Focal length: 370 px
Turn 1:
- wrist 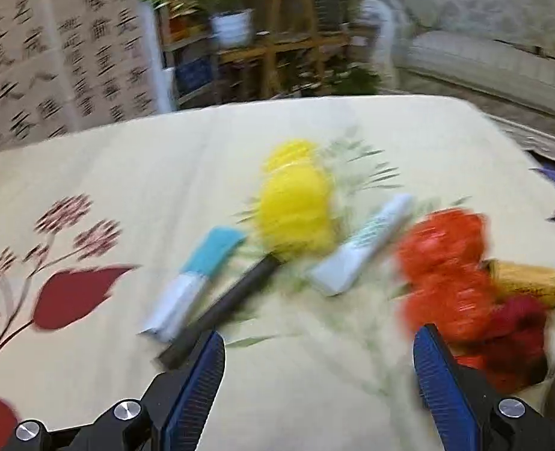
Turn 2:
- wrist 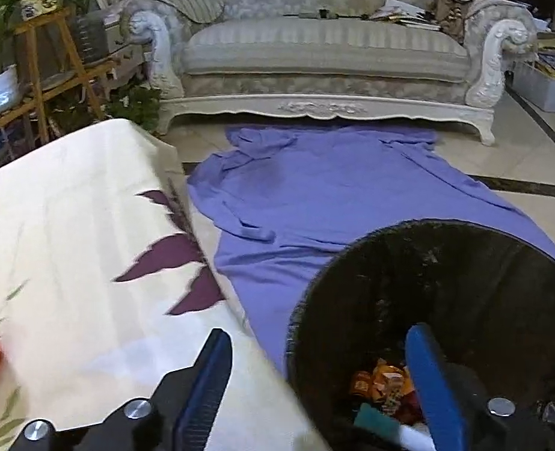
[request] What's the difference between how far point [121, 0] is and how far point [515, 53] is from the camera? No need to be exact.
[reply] approx. 1191 millimeters
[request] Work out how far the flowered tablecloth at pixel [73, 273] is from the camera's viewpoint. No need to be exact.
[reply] approx. 199 millimeters
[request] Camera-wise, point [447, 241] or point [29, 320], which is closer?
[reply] point [29, 320]
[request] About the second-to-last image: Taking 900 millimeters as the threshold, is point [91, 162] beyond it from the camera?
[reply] no
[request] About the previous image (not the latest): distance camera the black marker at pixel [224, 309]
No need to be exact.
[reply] approx. 198 millimeters
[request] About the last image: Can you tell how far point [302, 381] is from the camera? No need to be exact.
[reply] approx. 226 millimeters
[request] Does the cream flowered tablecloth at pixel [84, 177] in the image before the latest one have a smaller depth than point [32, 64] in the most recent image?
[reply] yes
